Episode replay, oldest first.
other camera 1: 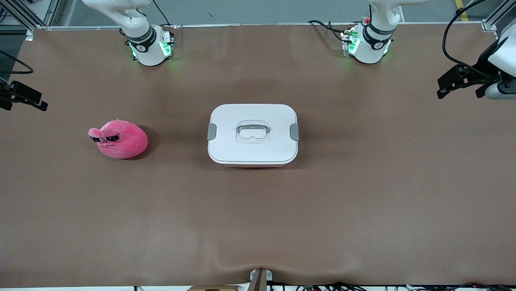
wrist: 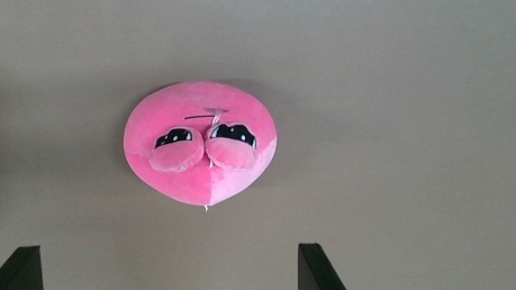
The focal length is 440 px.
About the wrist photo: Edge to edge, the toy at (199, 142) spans 17.6 cm.
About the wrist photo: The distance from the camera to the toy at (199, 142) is 43.8 cm.
